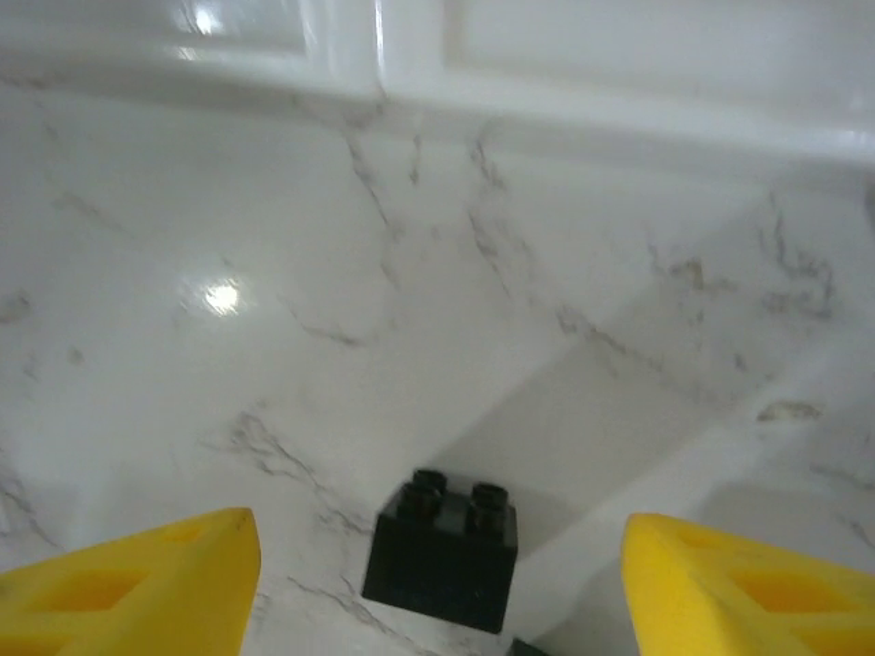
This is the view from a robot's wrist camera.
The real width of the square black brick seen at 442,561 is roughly 3.1 centimeters.
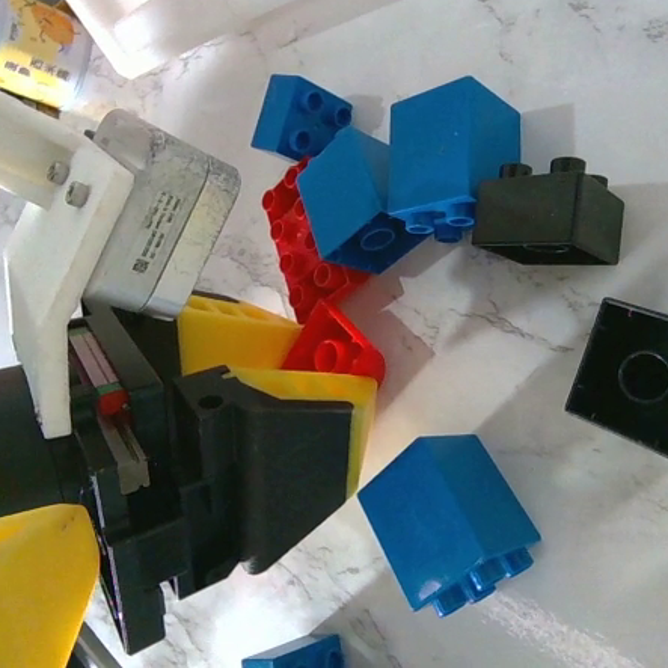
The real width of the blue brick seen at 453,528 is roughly 4.3 centimeters.
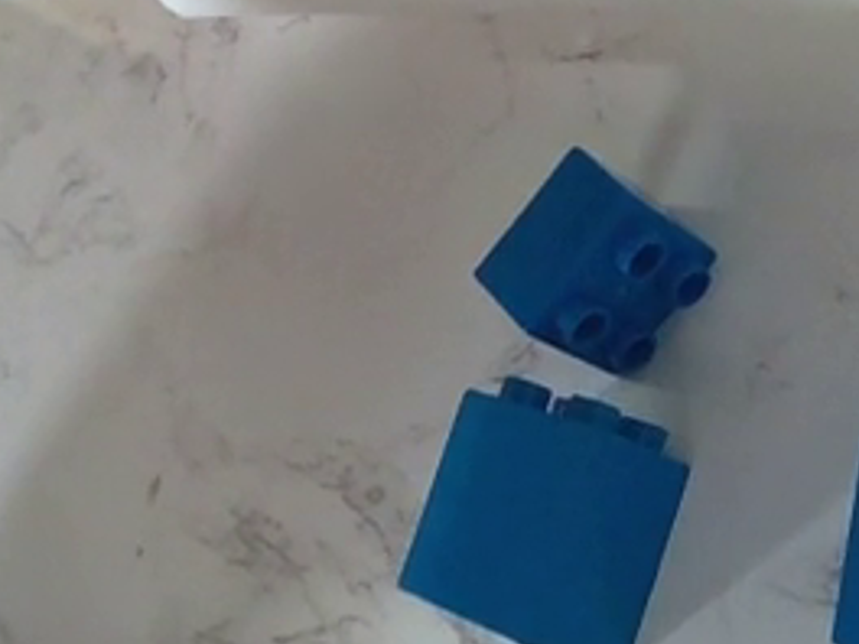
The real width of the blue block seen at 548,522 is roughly 4.3 centimeters.
